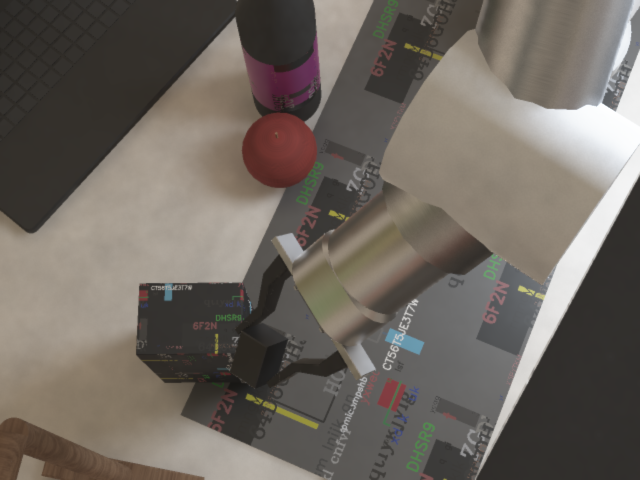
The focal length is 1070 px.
### What's the distance from my viewpoint to the spot at pixel <98, 35>? (in inches)
47.6 in

### whether the block at <258, 355> is farther from the viewer than the box at <190, 329>
Answer yes or no.
no

### How far from the camera would you say the spot at pixel <453, 174> is? (in inches)
24.2 in

### Say how far the block at <258, 355> is from the box at <190, 329>. (in inches)
7.8 in

### What is the direct line distance between the spot at pixel <480, 302> and the spot at pixel <453, 174>? (in inches)
20.4 in

### What is the Euclidean distance between the spot at pixel <25, 145> and the spot at pixel <98, 35>? (in inches)
5.9 in

### Depth to the spot at pixel <167, 73>, please. (in inches)
46.9 in

